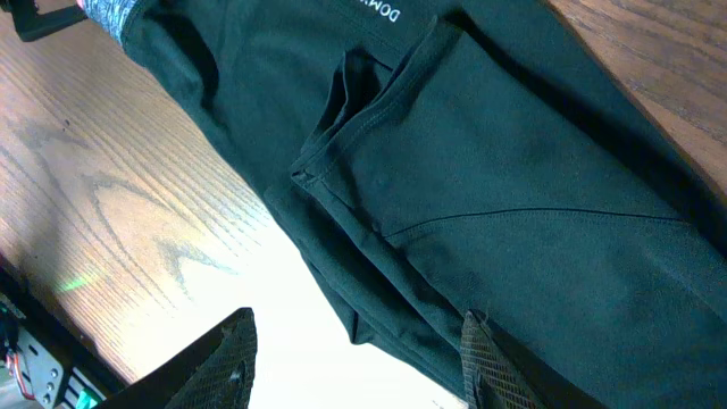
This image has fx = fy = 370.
In this image, how far are the gripper's fingertips from the black cloth at 470,183? Round it. Say it as you would aloud.
five inches
